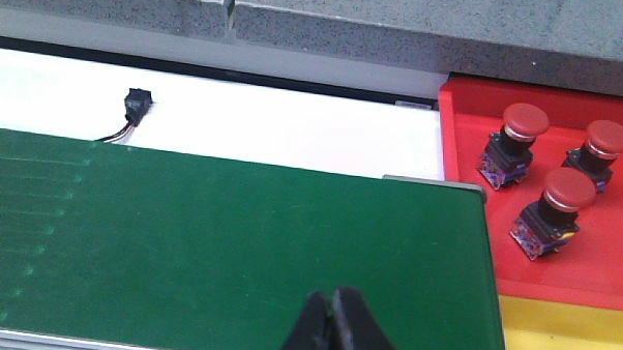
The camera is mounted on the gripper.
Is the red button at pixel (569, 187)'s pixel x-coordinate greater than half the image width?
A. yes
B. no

A

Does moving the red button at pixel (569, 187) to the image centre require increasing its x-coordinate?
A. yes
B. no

B

